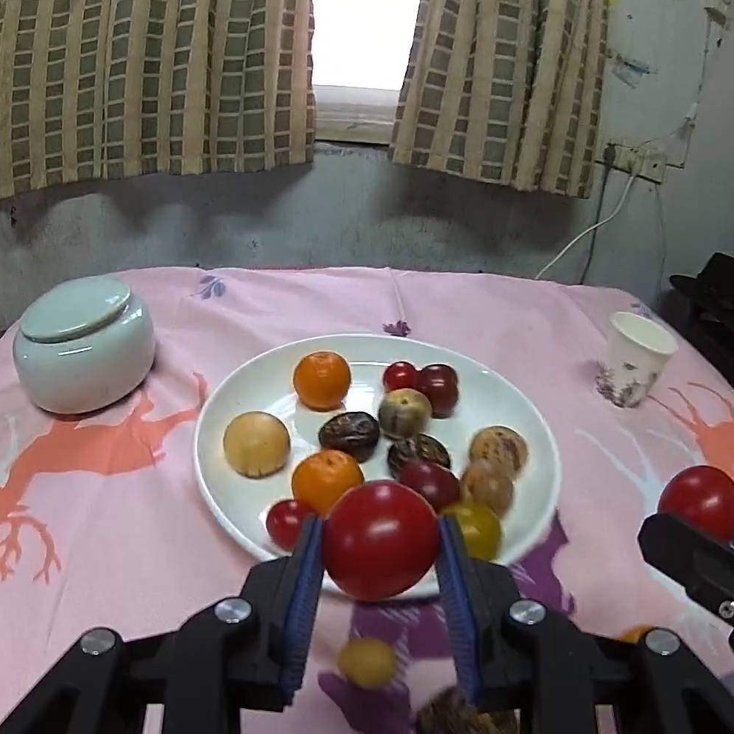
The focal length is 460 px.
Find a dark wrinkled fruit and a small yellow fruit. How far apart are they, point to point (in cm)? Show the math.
Dark wrinkled fruit: pixel (350, 432), depth ~ 31.4 cm
Small yellow fruit: pixel (367, 663), depth ~ 19.5 cm
Gap in the image plane ~ 10.7 cm
Depth gap = 31.4 - 19.5 = 11.9 cm
Distance = sqrt(gap in the image plane**2 + depth gap**2) = sqrt(10.7**2 + 11.9**2) = 16.0 cm
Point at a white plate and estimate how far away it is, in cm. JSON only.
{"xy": [239, 502], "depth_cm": 27.4}
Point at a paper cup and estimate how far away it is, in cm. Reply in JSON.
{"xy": [643, 345], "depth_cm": 35.2}
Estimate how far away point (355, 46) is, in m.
0.753
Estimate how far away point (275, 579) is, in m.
0.092
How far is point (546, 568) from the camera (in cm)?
26.8
